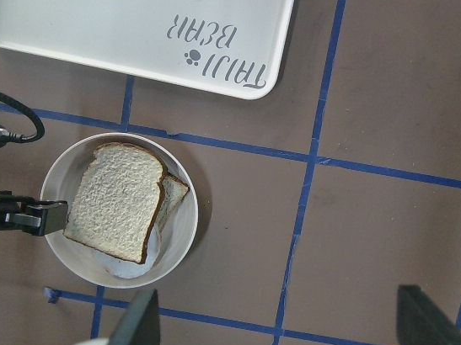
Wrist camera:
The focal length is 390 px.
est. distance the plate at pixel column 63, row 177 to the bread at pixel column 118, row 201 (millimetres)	84
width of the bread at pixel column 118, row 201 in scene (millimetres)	105
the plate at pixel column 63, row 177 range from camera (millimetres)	498
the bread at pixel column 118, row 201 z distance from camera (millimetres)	479
